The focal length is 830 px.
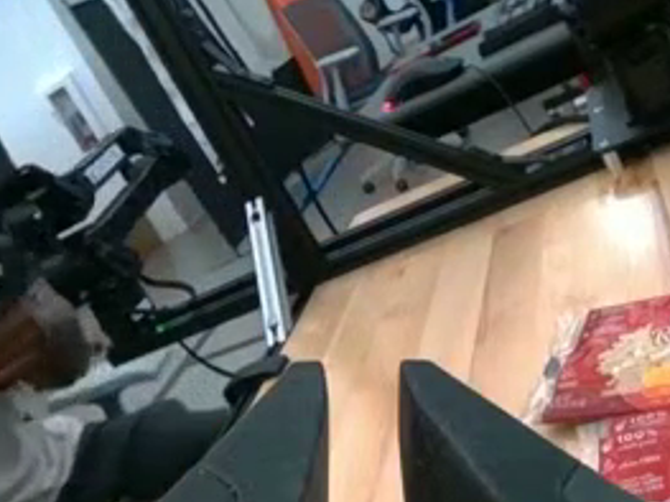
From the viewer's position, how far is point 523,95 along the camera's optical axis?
1057mm

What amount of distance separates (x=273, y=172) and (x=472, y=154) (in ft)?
0.632

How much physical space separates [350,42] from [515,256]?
408.4cm

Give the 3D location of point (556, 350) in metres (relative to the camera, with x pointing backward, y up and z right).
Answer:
(-0.497, -0.059, 0.130)

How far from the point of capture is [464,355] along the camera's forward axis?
1.812 ft

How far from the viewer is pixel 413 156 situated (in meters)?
0.773

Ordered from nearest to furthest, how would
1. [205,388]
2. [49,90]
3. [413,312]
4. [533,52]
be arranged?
[413,312] → [205,388] → [533,52] → [49,90]

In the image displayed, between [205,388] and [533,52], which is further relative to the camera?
[533,52]

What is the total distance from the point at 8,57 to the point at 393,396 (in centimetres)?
468.8

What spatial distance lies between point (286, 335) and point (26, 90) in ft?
14.525

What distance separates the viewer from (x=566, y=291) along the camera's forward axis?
1.838ft

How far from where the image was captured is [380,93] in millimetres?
1209

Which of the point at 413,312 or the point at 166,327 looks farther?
the point at 166,327

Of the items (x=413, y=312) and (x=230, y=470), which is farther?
(x=413, y=312)

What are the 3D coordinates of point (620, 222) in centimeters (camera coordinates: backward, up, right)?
(-61.2, 2.0, 20.6)

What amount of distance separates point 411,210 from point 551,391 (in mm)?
394

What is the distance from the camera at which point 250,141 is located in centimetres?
80.2

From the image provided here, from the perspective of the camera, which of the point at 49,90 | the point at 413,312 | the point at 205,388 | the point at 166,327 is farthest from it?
the point at 49,90

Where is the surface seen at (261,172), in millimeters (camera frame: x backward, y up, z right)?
(-804, 77, -73)

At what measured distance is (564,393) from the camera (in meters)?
0.448

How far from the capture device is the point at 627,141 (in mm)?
694

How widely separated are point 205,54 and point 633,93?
38.1cm

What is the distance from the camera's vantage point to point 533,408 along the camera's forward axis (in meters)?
0.458
